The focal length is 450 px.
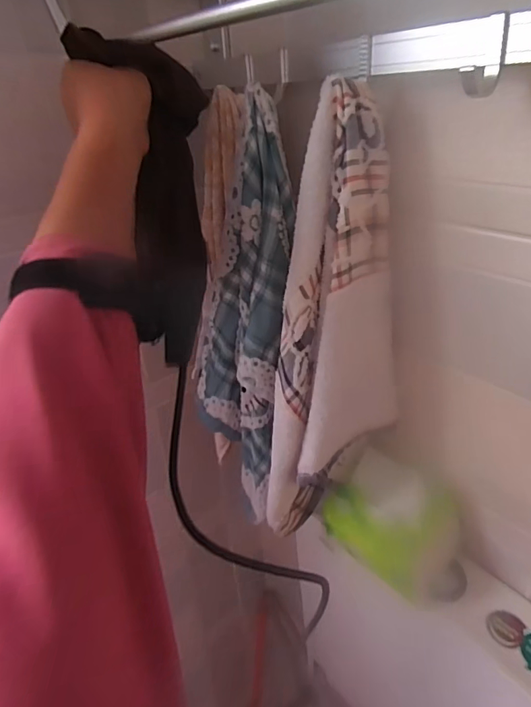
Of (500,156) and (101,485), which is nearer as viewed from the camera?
(101,485)

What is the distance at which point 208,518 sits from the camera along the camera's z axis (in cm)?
94.9

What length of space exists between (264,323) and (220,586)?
749 mm

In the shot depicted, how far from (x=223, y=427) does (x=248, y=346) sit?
0.503 ft

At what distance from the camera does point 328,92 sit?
337 mm

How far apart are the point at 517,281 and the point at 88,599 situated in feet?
1.169

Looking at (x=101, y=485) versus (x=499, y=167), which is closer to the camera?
(x=101, y=485)

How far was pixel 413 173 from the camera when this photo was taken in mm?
380

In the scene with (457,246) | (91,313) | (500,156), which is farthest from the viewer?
(457,246)

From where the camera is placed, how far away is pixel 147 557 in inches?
9.25

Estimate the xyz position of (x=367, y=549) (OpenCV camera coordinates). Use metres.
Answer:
(0.119, 0.213, 0.512)

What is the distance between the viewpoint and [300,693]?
3.720ft

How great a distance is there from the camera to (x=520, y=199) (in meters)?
0.320

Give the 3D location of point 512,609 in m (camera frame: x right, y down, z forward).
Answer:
(0.266, 0.268, 0.472)

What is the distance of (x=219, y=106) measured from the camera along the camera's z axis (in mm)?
465

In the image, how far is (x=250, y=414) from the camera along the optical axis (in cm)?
55.2

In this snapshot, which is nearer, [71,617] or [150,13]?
[71,617]

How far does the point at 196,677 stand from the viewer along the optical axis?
1.026 meters

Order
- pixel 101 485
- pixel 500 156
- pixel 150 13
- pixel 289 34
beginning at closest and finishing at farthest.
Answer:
pixel 101 485 < pixel 500 156 < pixel 289 34 < pixel 150 13

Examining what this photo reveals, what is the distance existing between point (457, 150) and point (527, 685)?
529mm

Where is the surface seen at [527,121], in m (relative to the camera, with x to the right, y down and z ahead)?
(0.198, -0.177, 0.293)

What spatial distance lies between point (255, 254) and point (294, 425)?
18.1 centimetres

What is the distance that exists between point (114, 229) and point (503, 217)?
30.2 centimetres
